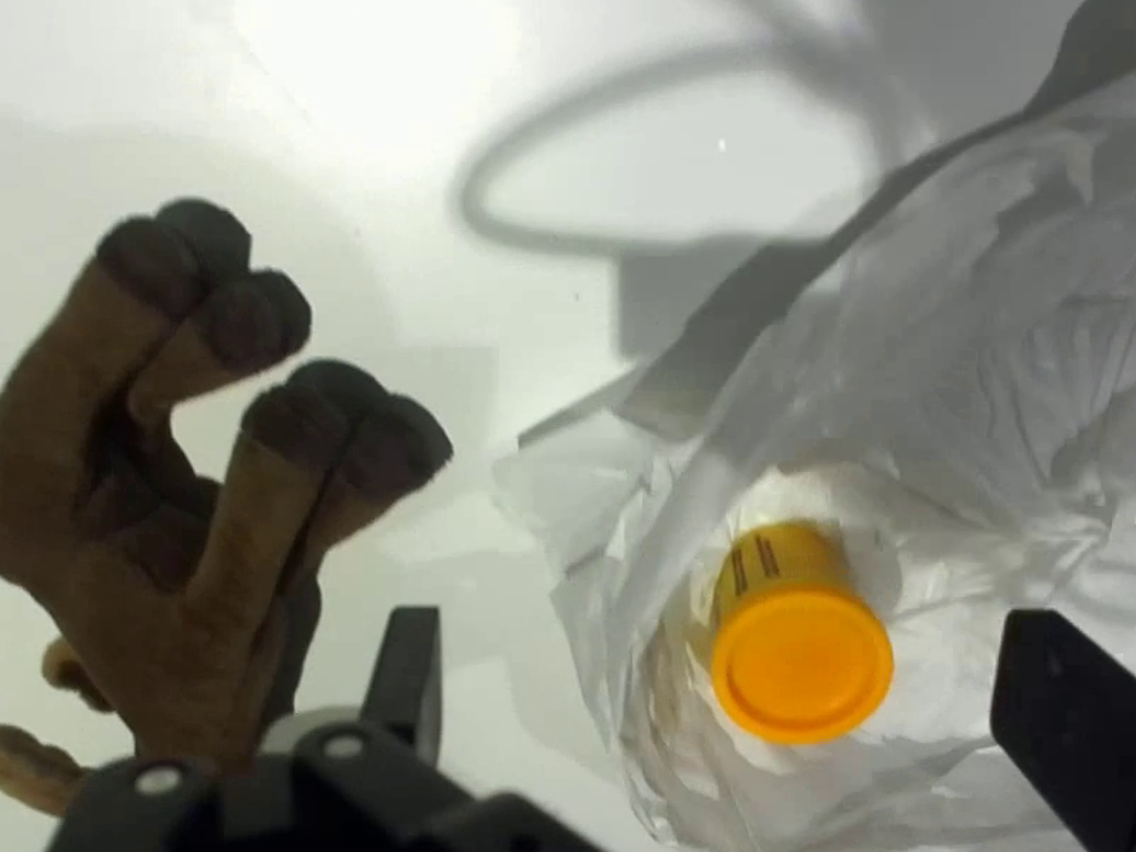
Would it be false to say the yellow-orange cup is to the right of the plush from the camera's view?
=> No.
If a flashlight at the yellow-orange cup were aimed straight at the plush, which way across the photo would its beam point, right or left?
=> Left.
